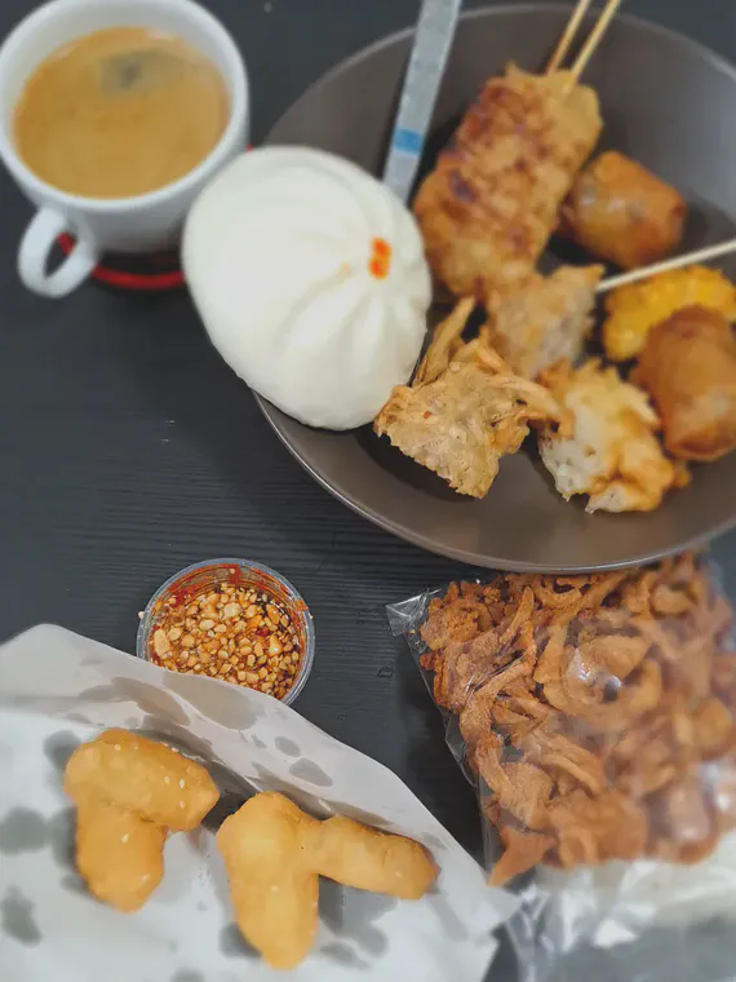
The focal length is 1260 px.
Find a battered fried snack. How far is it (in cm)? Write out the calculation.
Location: (505, 181)
Edge pixels: (451, 290), (562, 73)
Span in pixels = sqrt((562 - 451)^2 + (290 - 73)^2) = 244 px
Real span: about 9.5 cm
Depth = focal length * real span / span in pixels = 1260 * 9.5 / 244 = 49.1 cm
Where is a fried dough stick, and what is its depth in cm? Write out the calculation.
Location: (297, 865)
Edge pixels: (230, 880), (429, 857)
Span in pixels = sqrt((429 - 230)^2 + (880 - 857)^2) = 200 px
Real span: about 6.9 cm
Depth = focal length * real span / span in pixels = 1260 * 6.9 / 200 = 43.5 cm
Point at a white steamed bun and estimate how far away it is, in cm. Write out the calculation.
Location: (310, 282)
Edge pixels: (245, 155), (375, 414)
Span in pixels = sqrt((375 - 245)^2 + (414 - 155)^2) = 290 px
Real span: about 10.2 cm
Depth = focal length * real span / span in pixels = 1260 * 10.2 / 290 = 44.3 cm
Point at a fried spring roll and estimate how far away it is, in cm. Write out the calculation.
Location: (624, 212)
Edge pixels: (571, 191), (681, 237)
Span in pixels = sqrt((681 - 571)^2 + (237 - 191)^2) = 119 px
Real span: about 4.7 cm
Depth = focal length * real span / span in pixels = 1260 * 4.7 / 119 = 49.8 cm
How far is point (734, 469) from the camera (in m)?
0.472
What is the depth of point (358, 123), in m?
0.496
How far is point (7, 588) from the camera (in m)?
0.495
